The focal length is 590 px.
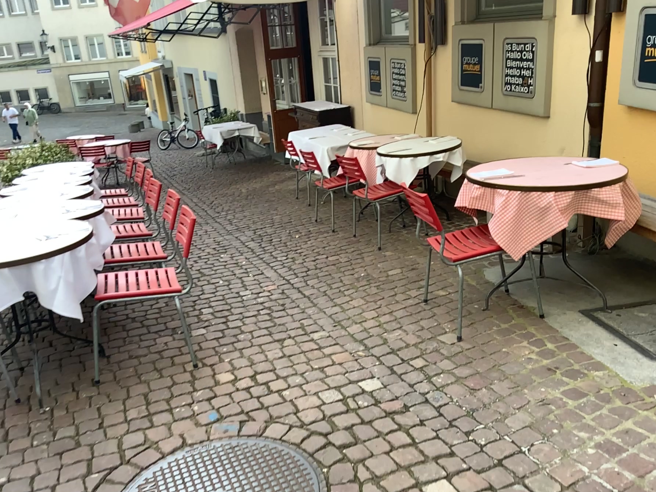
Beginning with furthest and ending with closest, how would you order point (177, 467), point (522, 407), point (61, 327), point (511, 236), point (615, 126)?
point (615, 126) → point (61, 327) → point (511, 236) → point (522, 407) → point (177, 467)

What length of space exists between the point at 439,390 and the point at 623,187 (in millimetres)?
1352

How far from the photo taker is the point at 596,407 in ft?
7.52

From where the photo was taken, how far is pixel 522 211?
114 inches

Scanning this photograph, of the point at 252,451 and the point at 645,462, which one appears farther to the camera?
the point at 252,451

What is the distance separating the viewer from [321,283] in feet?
13.4

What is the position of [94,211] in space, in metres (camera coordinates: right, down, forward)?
(-1.42, -0.21, 3.56)

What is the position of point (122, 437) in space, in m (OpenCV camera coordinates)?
(-0.84, 0.79, 2.40)

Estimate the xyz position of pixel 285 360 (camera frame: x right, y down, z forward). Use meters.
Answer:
(-0.22, 0.58, 2.98)

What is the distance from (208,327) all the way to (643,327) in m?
2.33

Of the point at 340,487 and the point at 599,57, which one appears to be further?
the point at 599,57

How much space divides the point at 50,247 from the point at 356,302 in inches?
70.7

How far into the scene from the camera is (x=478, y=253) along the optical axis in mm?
2922

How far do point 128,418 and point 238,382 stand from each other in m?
0.52

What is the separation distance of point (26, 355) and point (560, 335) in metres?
2.85

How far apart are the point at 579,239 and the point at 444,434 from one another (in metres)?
2.38

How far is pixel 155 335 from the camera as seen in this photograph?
3426 mm

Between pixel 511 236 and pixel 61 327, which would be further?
pixel 61 327

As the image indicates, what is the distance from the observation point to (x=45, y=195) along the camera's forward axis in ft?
13.4

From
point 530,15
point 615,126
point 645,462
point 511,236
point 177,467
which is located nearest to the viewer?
point 645,462

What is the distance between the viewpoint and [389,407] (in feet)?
8.09

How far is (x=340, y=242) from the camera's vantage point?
16.4 ft

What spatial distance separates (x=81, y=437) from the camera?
242 cm
